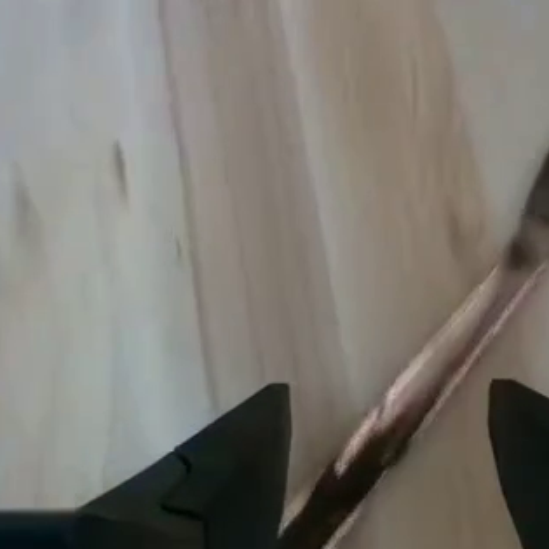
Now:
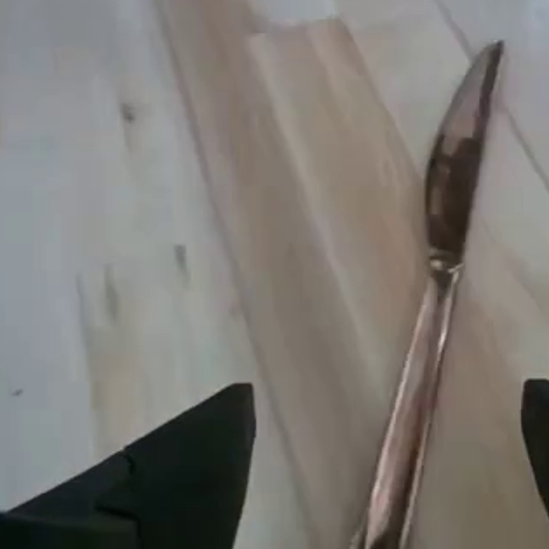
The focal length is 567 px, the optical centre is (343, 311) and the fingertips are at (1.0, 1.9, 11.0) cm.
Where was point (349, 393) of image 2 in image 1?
[313, 385]
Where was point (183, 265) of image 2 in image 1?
[121, 172]
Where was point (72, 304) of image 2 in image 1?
out of view
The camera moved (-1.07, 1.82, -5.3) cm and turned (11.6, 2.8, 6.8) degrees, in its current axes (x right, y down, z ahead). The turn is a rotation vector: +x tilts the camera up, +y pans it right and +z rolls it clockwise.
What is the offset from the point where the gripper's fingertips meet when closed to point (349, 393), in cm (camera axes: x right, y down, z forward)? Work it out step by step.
Match in image 1: (313, 385)
Lens distortion: small
Corrected for the turn = (313, 385) rotated by (-11.6, -2.8, -6.8) degrees = (299, 512)
Parallax in y = 512 - 393 = 119 px
Pixels from centre = 512 - 311 = 201 px
Depth = (focal length * move down - pixels from centre * move ahead) / parallax = (567 * 1.82 - 201 * (-5.3)) / 119 = (1031.94 - (-1065.3)) / 119 = 2097.24 / 119 = 17.6 cm
Right of the camera = (x - centre x) * depth / focal length = (349 - 343) * 17.6 / 567 = 0.2 cm
Down from the camera = (y - centre y) * depth / focal length = (393 - 311) * 17.6 / 567 = 2.5 cm
From the fingertips = (right, down, depth) - fingertips = (0.2, 2.5, 17.6) - (1.0, 1.9, 11.0) = (-0.8, 0.6, 6.6) cm
Would the fingertips close on that exact spot? no
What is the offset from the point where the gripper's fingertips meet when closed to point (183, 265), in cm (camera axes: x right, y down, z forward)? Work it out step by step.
Match in image 1: (121, 172)
Lens distortion: small
Corrected for the turn = (121, 172) rotated by (-11.6, -2.8, -6.8) degrees = (86, 316)
Parallax in x = 86 - 183 = -97 px
Pixels from centre = 86 - 343 = -257 px
Depth = (focal length * move right - pixels from centre * move ahead) / parallax = (567 * (-1.07) - (-257) * (-5.3)) / (-97) = (-606.69 - 1362.1) / (-97) = -1968.79 / (-97) = 20.3 cm
Right of the camera = (x - centre x) * depth / focal length = (183 - 343) * 20.3 / 567 = -5.7 cm
Down from the camera = (y - centre y) * depth / focal length = (265 - 311) * 20.3 / 567 = -1.6 cm
From the fingertips = (right, down, depth) - fingertips = (-5.7, -1.6, 20.3) - (1.0, 1.9, 11.0) = (-6.7, -3.5, 9.3) cm
Would the fingertips close on that exact spot? no
